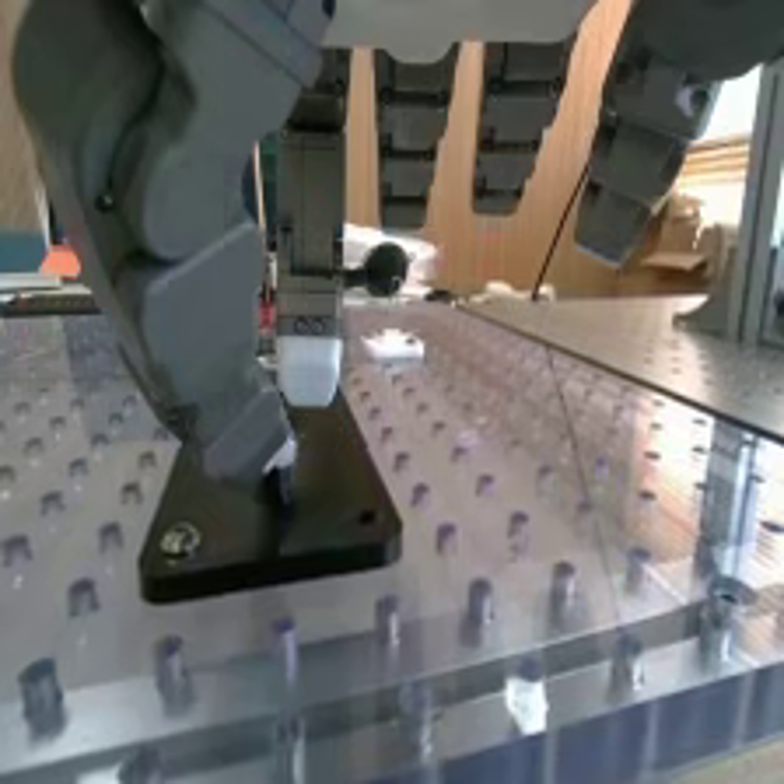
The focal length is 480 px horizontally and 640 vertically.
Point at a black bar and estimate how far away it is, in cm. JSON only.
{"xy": [334, 547], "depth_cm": 12.5}
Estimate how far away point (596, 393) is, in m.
0.270
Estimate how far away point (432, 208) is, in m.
2.823
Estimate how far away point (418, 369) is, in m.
0.312
